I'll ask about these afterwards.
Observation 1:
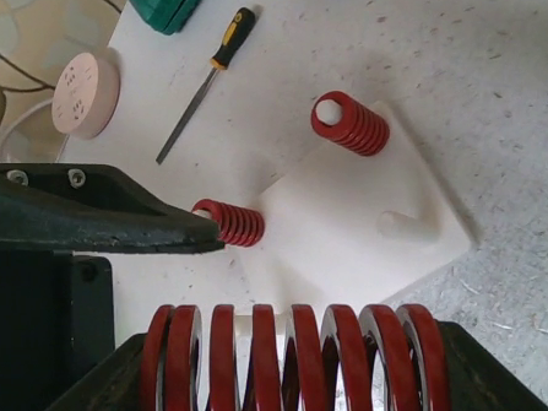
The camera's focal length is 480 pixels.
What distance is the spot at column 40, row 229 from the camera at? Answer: 0.129 metres
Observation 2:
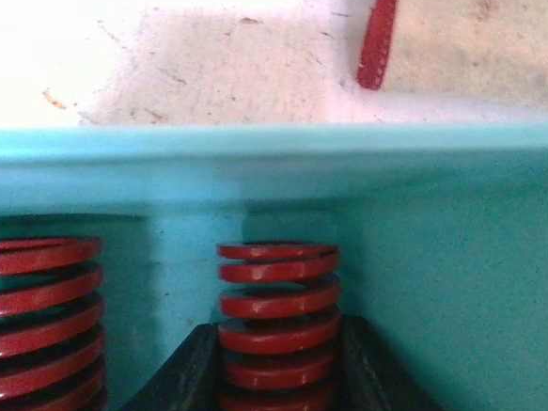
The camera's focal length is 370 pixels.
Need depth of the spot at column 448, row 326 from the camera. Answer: 0.063 metres
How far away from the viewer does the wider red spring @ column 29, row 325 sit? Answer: 0.065 metres
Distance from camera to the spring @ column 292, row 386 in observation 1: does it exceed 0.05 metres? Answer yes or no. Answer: Yes
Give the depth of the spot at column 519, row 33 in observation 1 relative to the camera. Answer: 0.285 metres
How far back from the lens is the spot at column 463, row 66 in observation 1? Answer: 0.303 metres
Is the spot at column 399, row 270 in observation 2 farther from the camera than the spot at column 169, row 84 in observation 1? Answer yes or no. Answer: No
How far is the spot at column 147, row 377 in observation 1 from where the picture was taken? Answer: 0.077 metres
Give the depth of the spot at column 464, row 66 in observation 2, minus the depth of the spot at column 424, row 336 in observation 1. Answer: 0.027 metres
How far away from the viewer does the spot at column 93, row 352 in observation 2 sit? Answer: 0.075 metres
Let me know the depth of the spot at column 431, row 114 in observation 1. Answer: 0.311 metres
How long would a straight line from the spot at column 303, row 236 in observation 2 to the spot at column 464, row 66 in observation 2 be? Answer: 0.069 metres
